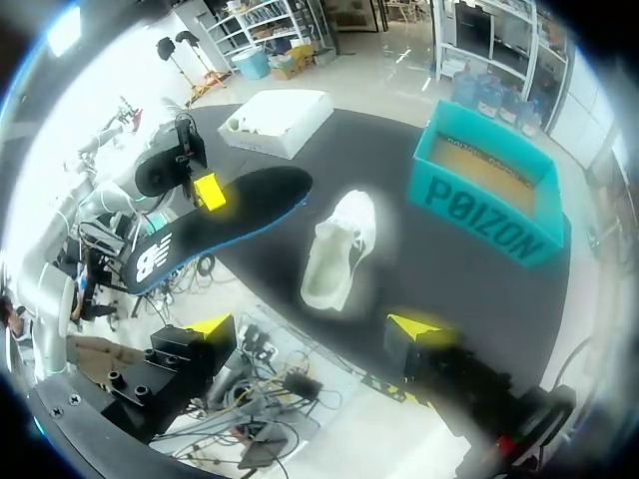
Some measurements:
Identify the one closer to the camera: the point at [390, 408] or the insole near [220, 235]. Answer: insole near [220, 235]
Estimate, in the real 3D scene, the distance from the point at [389, 91] to the insole near [220, 235]. Use centimeters. A rough figure will do. Just the number. Answer: 255
How far is the point at [350, 184] from where the picture was taken, in centimeters? A rough figure will do. Just the number. Answer: 56
